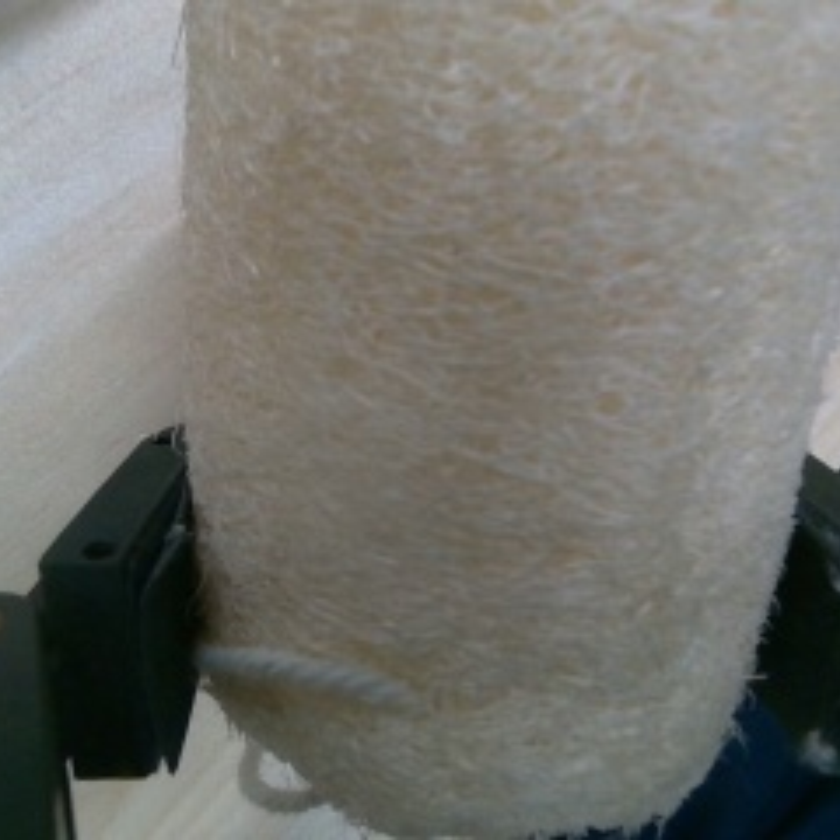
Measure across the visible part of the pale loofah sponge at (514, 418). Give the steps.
True size ≈ 5.3 cm
Edge pixels: (187, 415), (810, 421)
Size in the image = √((810 − 187)² + (421 − 415)²) = 623 px
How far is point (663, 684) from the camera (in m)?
0.064
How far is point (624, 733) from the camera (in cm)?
6.4
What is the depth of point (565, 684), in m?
0.062
